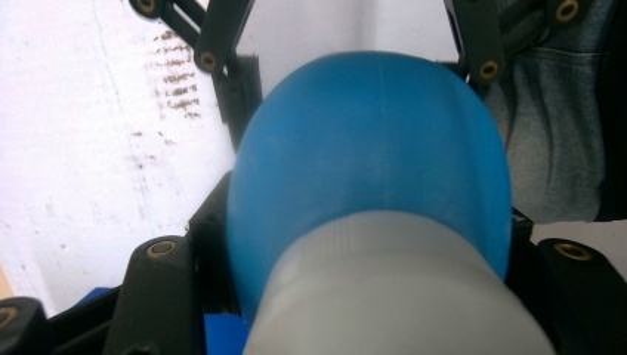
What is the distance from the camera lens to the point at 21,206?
33.9 centimetres

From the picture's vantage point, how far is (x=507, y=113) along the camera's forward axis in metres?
0.380

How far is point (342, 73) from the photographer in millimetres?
85

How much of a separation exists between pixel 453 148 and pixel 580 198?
39.1cm

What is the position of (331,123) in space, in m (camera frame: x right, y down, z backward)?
(0.005, -0.014, -0.081)

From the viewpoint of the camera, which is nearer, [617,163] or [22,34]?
[22,34]

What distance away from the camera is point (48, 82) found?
287mm

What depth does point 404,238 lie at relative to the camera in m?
0.063

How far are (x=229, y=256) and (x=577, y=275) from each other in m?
0.087

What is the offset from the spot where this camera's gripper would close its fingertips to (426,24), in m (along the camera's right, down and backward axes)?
(0.074, -0.121, -0.122)

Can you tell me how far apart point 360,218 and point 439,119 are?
0.109 ft

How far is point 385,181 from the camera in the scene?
7.7 cm

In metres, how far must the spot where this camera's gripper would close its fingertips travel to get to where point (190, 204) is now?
0.240

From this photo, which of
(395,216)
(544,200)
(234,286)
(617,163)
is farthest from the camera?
(544,200)

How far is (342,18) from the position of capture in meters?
0.241

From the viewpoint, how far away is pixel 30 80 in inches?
11.35

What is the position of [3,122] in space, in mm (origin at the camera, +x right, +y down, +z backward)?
(-298, -54, -307)

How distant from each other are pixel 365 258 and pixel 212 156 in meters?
0.257

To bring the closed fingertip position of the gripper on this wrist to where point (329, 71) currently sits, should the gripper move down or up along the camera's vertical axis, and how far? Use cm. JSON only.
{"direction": "up", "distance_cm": 3.6}

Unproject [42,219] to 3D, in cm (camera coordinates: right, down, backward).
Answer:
(-29.2, 4.5, -34.3)

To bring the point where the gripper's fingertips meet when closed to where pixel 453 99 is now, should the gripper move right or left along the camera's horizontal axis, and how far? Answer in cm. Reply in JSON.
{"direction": "right", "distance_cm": 2.7}

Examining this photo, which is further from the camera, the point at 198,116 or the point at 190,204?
the point at 190,204

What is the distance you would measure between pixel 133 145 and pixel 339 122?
280mm

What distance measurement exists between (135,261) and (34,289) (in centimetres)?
43.3

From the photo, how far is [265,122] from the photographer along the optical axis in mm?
88

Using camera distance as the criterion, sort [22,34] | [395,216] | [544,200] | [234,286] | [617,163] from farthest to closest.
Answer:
[544,200]
[617,163]
[22,34]
[234,286]
[395,216]
